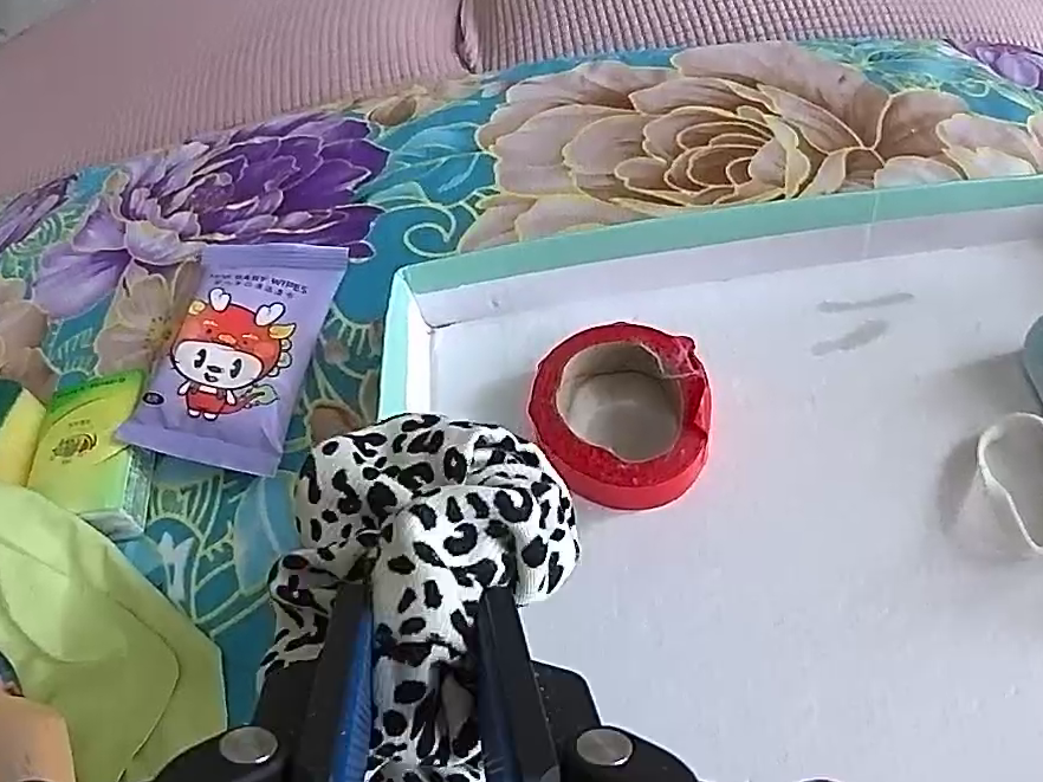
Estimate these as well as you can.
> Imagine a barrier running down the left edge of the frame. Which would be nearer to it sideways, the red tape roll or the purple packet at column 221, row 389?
the purple packet
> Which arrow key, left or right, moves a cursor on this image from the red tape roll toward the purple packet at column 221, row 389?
left
